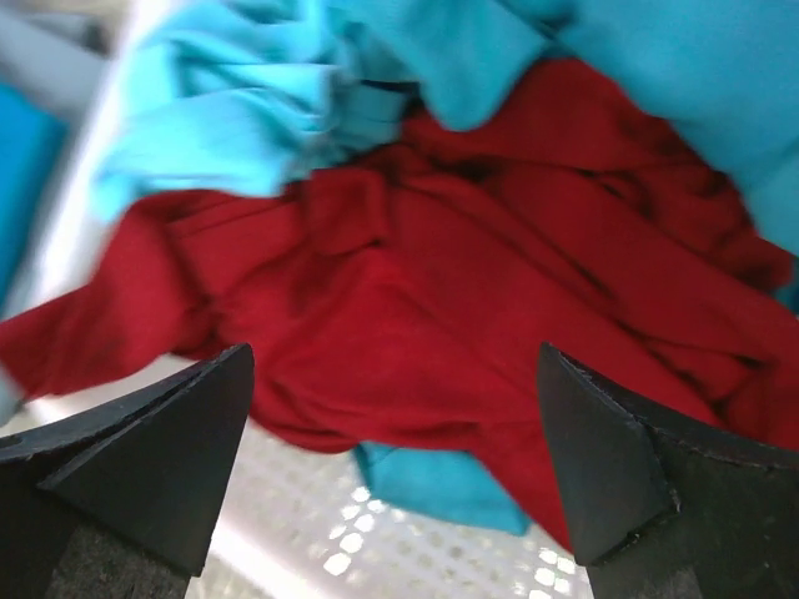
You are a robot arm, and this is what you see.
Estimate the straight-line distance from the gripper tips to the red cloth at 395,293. 8.0 centimeters.
